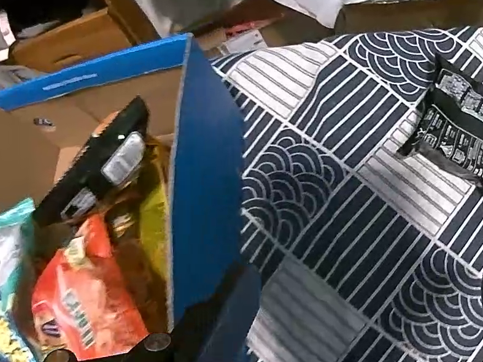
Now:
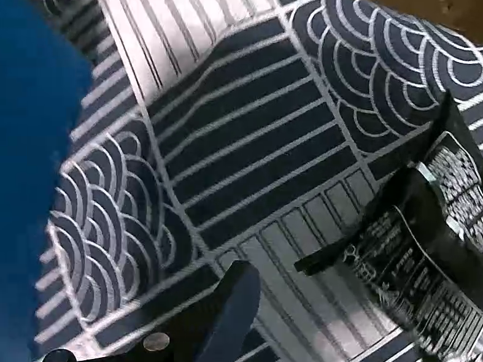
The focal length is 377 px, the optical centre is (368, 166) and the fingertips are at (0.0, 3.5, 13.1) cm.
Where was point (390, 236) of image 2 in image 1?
[435, 119]
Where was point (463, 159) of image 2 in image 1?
[456, 77]
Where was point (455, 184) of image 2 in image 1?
[458, 90]
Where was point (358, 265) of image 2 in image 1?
[426, 136]
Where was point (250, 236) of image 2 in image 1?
[370, 157]
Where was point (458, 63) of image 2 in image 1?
[439, 42]
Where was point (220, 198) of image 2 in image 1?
[348, 143]
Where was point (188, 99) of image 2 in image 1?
[311, 107]
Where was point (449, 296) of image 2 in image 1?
out of view
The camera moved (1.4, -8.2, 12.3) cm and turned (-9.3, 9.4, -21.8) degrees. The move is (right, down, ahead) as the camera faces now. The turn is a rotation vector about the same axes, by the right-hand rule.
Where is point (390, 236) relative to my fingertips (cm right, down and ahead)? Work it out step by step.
Same point in image 1: (435, 119)
Lens distortion: small
With the camera's turn undone = (435, 119) rotated by (9.3, -9.4, 21.8) degrees = (399, 75)
Disparity in y = 75 - 236 = -161 px
Pixels from centre = 75 - 166 = -91 px
Depth = (focal length × move down - pixels from centre × move ahead) / disparity = (377 × (-8.2) - (-91) × 12.3) / (-161) = (-3091.4 - (-1119.3)) / (-161) = -1972.1 / (-161) = 12.2 cm
Right of the camera = (x - centre x) × depth / focal length = (390 - 368) × 12.2 / 377 = 0.7 cm
Down from the camera = (y - centre y) × depth / focal length = (236 - 166) × 12.2 / 377 = 2.3 cm
Offset = (right, down, depth) - fingertips = (0.7, 2.3, 12.2) - (0.0, 3.5, 13.1) = (0.7, -1.2, -0.9) cm
Between the fingers? maybe
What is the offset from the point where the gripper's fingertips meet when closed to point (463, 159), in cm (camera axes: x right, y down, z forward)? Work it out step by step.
Same point in image 1: (456, 77)
Lens distortion: small
With the camera's turn undone = (456, 77) rotated by (9.3, -9.4, 21.8) degrees = (435, 44)
Disparity in y = 44 - 159 = -115 px
Pixels from centre = 44 - 166 = -122 px
Depth = (focal length × move down - pixels from centre × move ahead) / disparity = (377 × (-8.2) - (-122) × 12.3) / (-115) = (-3091.4 - (-1500.6)) / (-115) = -1590.8 / (-115) = 13.8 cm
Right of the camera = (x - centre x) × depth / focal length = (463 - 368) × 13.8 / 377 = 3.5 cm
Down from the camera = (y - centre y) × depth / focal length = (159 - 166) × 13.8 / 377 = -0.3 cm
Offset = (right, down, depth) - fingertips = (3.5, -0.3, 13.8) - (0.0, 3.5, 13.1) = (3.5, -3.8, 0.7) cm
Between the fingers? no
